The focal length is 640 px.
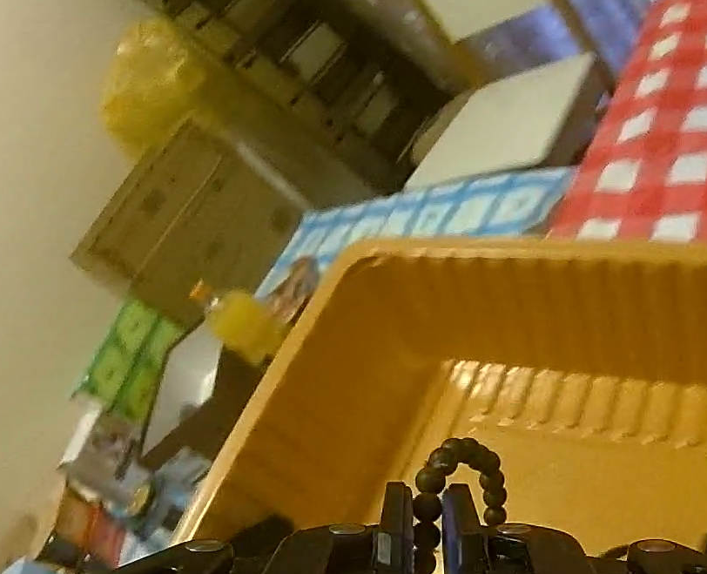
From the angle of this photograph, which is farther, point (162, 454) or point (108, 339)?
point (108, 339)

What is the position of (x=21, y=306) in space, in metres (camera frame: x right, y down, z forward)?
(-0.927, 0.036, 1.646)

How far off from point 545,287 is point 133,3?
6.446 ft

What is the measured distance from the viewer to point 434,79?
2.212 meters

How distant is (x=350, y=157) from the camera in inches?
81.08

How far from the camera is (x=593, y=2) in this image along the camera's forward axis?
4.935 feet

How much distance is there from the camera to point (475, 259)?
0.296 metres

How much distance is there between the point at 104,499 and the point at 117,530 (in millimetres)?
75

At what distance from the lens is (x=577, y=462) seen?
0.871 ft

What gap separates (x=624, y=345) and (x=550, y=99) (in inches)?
45.73

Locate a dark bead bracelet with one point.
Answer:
(458, 455)

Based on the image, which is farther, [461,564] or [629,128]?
[629,128]

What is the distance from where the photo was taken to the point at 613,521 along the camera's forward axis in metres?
0.240

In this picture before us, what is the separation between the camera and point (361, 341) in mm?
319

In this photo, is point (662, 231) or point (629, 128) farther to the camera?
point (629, 128)

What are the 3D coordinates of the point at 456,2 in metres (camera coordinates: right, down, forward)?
(0.231, -0.689, 1.451)

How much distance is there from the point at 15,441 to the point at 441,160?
1.355 metres

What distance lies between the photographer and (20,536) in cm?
155.5
